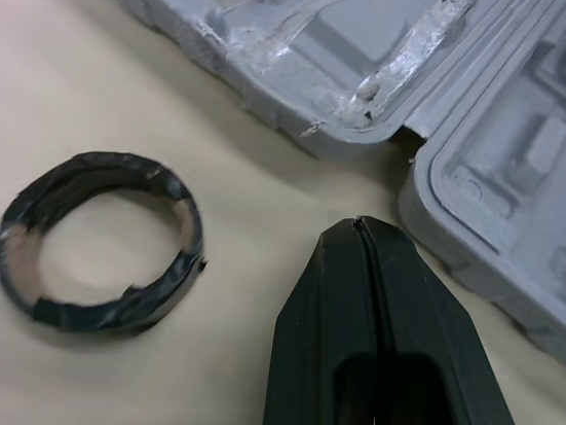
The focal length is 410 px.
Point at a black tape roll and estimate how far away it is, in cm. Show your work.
Location: (88, 174)
Edge pixels: (102, 152), (102, 329)
Apparent size = 329 - 152 = 177 px
True size ≈ 4.1 cm
Depth = focal length · true size / apparent size = 410 · 4.1 / 177 = 9.5 cm
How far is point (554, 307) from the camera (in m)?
0.095
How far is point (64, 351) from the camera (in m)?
0.089
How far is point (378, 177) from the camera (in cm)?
12.4
